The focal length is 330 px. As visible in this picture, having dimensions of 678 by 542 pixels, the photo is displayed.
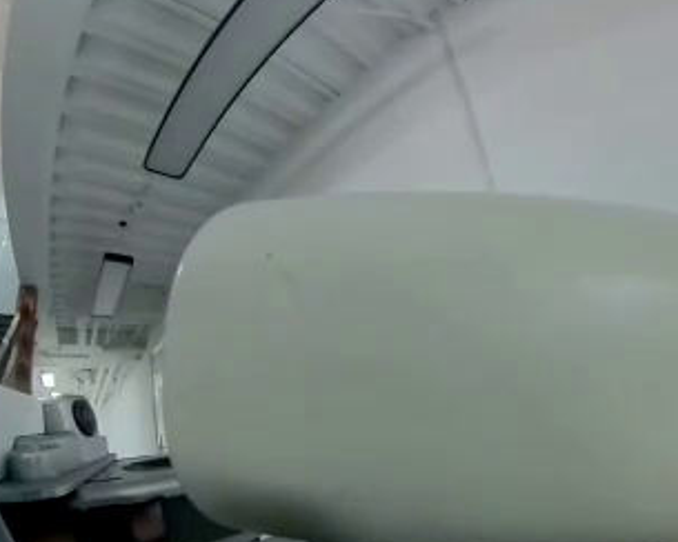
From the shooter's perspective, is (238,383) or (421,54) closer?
(238,383)

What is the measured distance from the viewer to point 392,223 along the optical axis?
2.19 inches

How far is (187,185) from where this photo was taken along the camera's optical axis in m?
2.095

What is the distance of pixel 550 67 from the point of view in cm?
82.9

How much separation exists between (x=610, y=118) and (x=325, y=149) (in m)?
1.179

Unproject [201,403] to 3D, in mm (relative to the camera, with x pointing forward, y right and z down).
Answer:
(56, -25, 21)

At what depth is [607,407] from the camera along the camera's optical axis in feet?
0.111

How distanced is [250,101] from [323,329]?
1791 millimetres

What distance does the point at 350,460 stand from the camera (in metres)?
0.047

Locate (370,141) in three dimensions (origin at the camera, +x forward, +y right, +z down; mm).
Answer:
(1367, 106, -519)

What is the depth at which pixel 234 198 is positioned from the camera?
2.279 metres

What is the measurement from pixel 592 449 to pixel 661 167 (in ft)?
2.906

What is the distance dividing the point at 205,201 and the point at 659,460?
245.8 cm

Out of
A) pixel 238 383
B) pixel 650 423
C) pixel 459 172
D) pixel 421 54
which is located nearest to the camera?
pixel 650 423

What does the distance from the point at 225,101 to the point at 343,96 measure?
0.581 metres

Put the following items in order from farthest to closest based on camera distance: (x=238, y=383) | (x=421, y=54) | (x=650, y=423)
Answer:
1. (x=421, y=54)
2. (x=238, y=383)
3. (x=650, y=423)

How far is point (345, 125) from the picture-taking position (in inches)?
60.25

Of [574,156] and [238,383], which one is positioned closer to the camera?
[238,383]

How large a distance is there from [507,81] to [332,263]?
3.841 feet

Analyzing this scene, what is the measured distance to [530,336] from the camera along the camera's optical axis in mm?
40

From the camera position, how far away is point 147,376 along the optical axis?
4.181 m

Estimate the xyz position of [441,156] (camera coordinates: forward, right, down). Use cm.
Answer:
(106.3, 30.8, -37.9)

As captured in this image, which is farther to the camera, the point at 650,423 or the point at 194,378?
the point at 194,378
